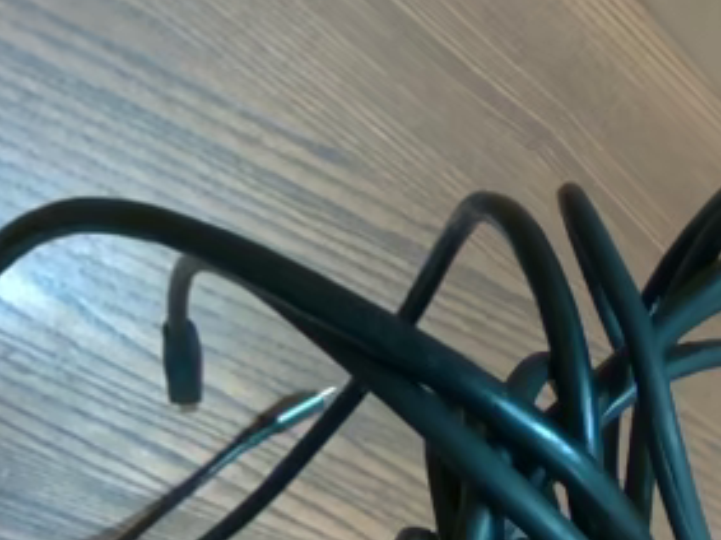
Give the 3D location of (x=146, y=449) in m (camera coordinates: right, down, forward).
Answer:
(-0.081, 0.070, 0.337)

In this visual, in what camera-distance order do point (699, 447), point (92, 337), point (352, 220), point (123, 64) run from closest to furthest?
point (92, 337) → point (123, 64) → point (352, 220) → point (699, 447)

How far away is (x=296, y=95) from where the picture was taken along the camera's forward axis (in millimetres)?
398

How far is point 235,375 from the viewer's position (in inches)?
14.26

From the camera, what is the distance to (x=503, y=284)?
45.8 cm

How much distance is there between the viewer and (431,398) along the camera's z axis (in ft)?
0.294

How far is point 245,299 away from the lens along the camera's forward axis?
0.369 meters

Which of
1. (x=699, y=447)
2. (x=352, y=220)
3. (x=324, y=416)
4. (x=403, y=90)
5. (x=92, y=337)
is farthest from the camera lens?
(x=699, y=447)

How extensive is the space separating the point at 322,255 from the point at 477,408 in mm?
309

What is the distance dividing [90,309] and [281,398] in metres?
0.088

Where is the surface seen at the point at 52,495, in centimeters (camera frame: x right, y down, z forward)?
(-10.9, 8.2, 31.6)

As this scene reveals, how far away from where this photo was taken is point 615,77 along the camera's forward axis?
54.4cm

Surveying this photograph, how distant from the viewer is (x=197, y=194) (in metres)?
0.364

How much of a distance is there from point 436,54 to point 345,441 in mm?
213

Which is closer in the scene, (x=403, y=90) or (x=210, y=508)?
(x=210, y=508)

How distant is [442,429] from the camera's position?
3.48 inches

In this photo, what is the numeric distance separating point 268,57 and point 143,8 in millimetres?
58

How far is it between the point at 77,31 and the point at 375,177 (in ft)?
0.478

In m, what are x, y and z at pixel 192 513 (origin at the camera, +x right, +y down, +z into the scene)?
(-0.066, 0.098, 0.343)

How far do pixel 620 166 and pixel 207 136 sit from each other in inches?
11.38

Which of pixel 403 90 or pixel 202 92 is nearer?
pixel 202 92

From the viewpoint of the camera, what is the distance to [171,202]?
0.358 meters

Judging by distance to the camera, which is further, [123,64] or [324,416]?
[324,416]
